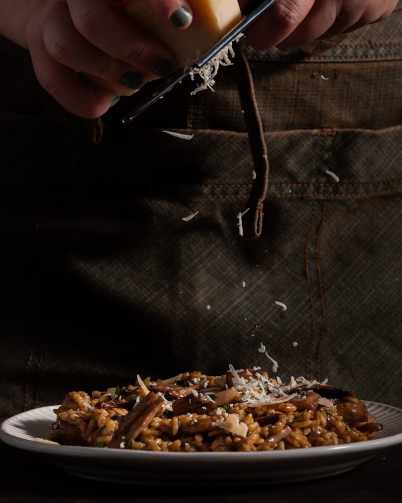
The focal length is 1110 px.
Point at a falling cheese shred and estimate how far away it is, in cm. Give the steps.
Pixel: (179, 135)
Endpoints: (162, 131), (192, 138)
Size in the image = √((192 − 162)² + (138 − 131)²) = 31 px
Physical size ≈ 2.4 cm
Distance = focal length × physical size ÷ size in the image = 1110 × 2.4 ÷ 31 = 85.9 cm
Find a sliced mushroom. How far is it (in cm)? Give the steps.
Pixel: (136, 419)
Endpoints: (111, 446), (158, 397)
Size in the image = √((158 − 111)² + (446 − 397)²) = 68 px
Physical size ≈ 4.1 cm
Distance = focal length × physical size ÷ size in the image = 1110 × 4.1 ÷ 68 = 66.9 cm
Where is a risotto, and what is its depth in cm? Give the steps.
Pixel: (213, 413)
Endpoints: (58, 416), (369, 413)
Size in the image = √((369 − 58)² + (416 − 413)²) = 311 px
Physical size ≈ 19.3 cm
Distance = focal length × physical size ÷ size in the image = 1110 × 19.3 ÷ 311 = 68.9 cm
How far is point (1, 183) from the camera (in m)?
0.906
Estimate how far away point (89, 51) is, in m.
0.691
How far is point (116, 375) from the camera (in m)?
0.906
